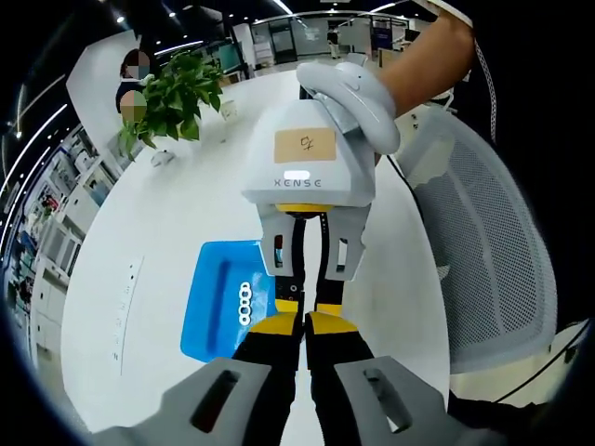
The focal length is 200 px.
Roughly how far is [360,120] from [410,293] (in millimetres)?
246

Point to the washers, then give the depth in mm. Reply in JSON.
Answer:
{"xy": [244, 301], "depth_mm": 259}

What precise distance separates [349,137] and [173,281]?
0.364 m

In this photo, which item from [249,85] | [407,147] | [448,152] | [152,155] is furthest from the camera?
[249,85]

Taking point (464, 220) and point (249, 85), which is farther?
point (249, 85)

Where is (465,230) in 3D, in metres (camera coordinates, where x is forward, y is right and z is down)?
(0.235, 0.264, 0.011)

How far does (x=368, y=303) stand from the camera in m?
0.235

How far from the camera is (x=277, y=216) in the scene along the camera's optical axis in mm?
150

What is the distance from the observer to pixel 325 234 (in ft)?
0.494

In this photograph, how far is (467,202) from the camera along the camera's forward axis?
23.7cm

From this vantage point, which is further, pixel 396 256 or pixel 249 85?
pixel 249 85

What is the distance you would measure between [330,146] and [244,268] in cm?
25.9

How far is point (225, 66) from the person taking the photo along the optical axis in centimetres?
117.3

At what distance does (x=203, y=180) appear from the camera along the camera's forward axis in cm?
45.6

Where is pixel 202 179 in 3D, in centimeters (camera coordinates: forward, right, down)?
(46.0, -26.0, -11.6)

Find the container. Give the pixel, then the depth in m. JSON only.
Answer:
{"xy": [211, 308], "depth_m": 0.250}

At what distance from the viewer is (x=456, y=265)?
0.779ft

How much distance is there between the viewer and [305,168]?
7.6cm

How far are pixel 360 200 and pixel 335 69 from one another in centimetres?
6.3
